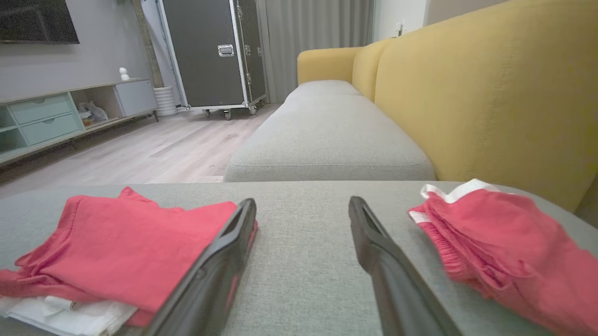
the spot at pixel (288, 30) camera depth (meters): 3.133
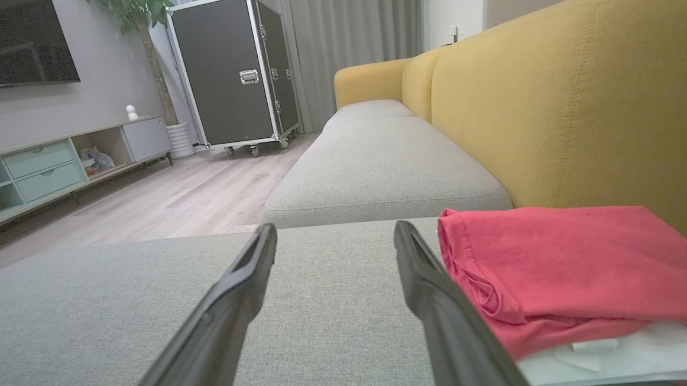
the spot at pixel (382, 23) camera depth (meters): 3.317
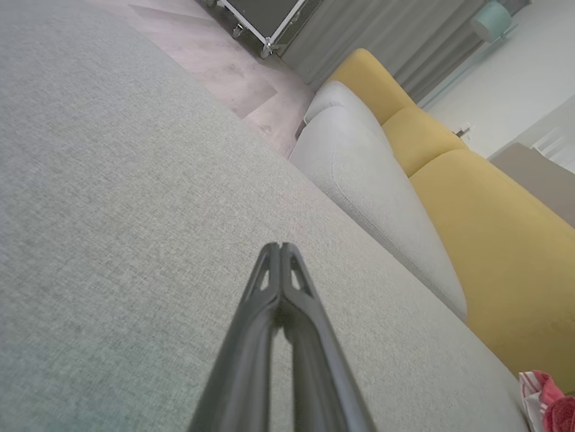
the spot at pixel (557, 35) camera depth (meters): 2.078
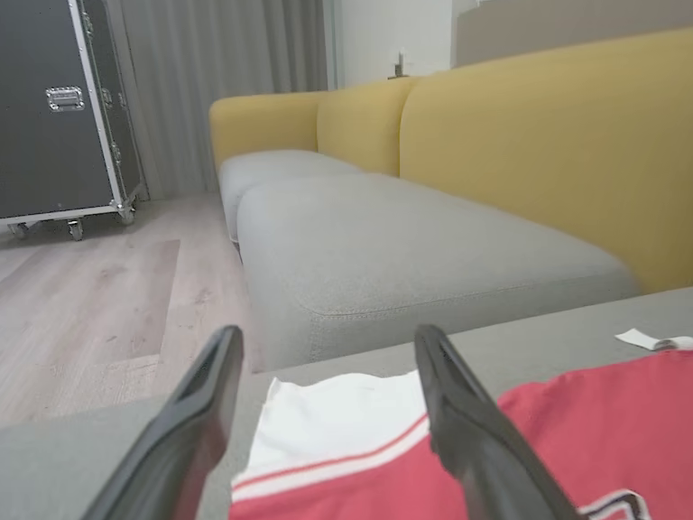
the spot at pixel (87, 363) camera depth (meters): 1.093
